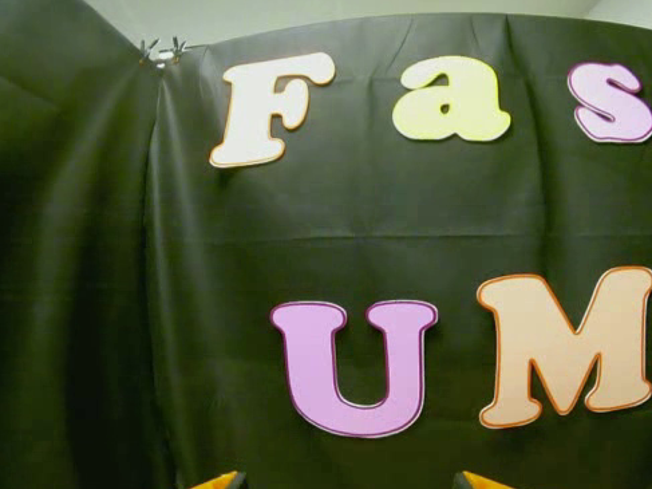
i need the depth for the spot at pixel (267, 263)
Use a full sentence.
The z-distance from the camera to the spot at pixel (267, 263) is 86.6 centimeters.
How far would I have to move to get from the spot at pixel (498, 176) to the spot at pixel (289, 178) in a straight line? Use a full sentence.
A straight line from the spot at pixel (498, 176) to the spot at pixel (289, 178) would be 43.1 centimeters long.
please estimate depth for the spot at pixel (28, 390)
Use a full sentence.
The spot at pixel (28, 390) has a depth from the camera of 53.7 centimeters.
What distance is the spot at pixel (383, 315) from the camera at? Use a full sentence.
The estimated depth of the spot at pixel (383, 315) from the camera is 77.2 centimeters.
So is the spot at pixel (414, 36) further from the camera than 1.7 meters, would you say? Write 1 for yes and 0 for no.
0
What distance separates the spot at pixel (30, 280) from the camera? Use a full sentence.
The distance between the lens and the spot at pixel (30, 280) is 60.2 centimeters.
